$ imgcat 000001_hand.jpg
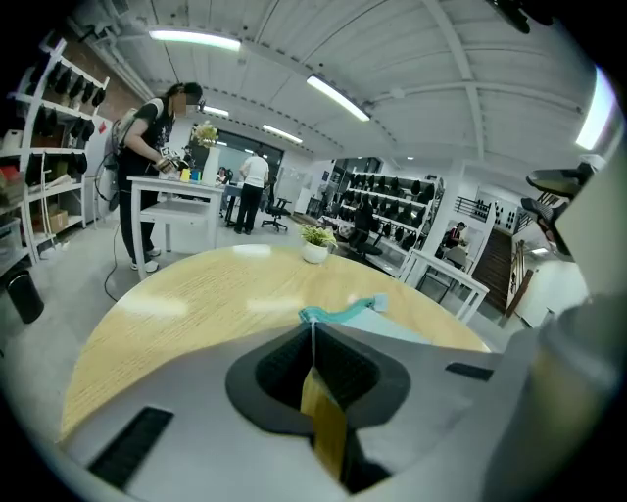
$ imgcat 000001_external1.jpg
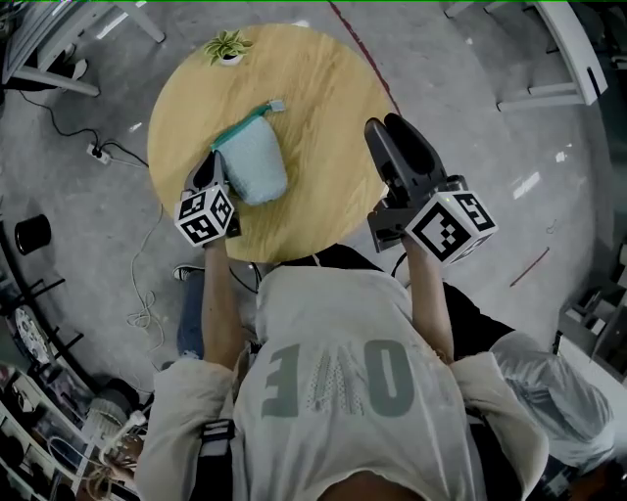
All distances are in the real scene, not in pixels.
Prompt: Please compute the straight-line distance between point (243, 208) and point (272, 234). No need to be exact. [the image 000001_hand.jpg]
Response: Around 0.8 metres

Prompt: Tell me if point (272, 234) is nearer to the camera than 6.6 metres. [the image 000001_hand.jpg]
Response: Yes

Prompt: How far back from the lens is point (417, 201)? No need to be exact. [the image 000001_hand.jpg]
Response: Around 2.2 metres

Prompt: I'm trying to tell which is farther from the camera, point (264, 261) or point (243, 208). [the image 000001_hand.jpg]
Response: Point (243, 208)

